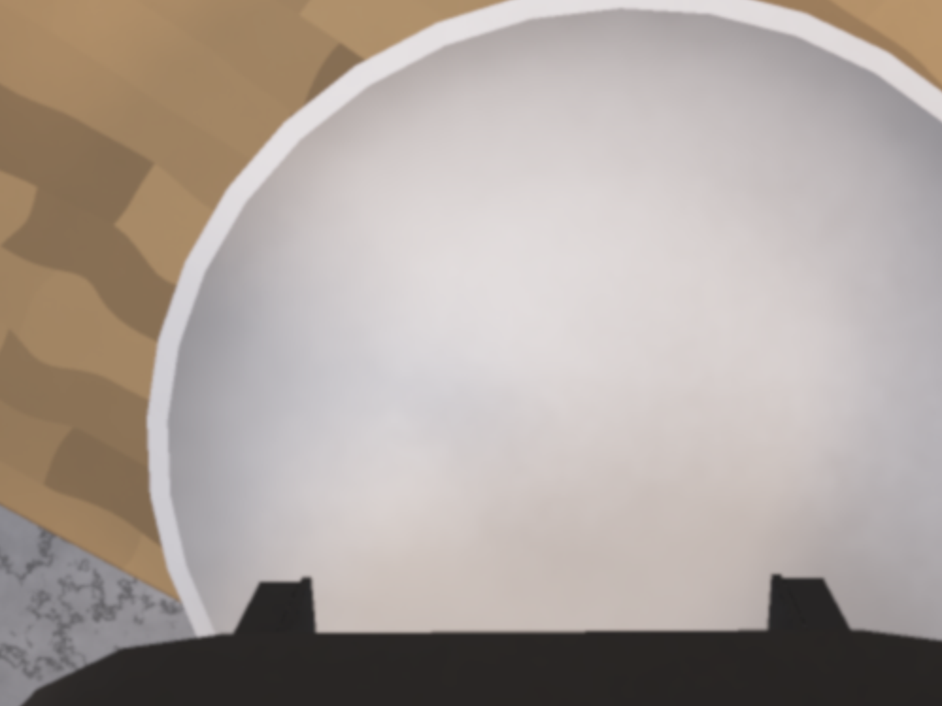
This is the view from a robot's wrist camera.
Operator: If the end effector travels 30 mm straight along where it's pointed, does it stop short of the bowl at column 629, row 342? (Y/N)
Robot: Y
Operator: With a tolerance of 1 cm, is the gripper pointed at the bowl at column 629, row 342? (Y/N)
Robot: N
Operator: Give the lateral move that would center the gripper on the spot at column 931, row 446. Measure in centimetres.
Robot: right 6.7
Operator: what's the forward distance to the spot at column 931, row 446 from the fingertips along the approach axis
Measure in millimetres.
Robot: 36
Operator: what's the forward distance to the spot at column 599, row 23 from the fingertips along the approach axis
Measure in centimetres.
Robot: 2.3
